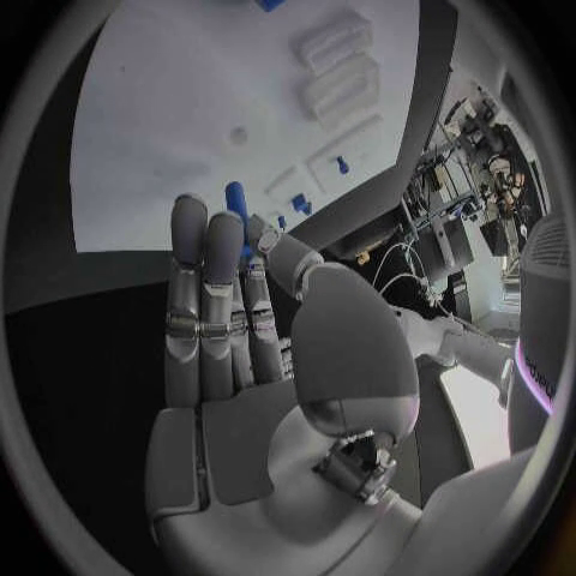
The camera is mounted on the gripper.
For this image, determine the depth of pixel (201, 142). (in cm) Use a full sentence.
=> Pixel (201, 142) is at a depth of 10.5 cm.
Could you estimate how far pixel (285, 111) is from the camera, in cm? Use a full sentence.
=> The depth of pixel (285, 111) is 11.3 cm.
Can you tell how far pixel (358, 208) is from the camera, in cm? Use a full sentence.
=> Pixel (358, 208) appears at a camera distance of 43.3 cm.
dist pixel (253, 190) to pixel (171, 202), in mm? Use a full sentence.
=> Measured in 3D, the distance from pixel (253, 190) to pixel (171, 202) is 106 mm.
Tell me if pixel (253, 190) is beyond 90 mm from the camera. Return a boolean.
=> True
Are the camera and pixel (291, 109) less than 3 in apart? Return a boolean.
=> False
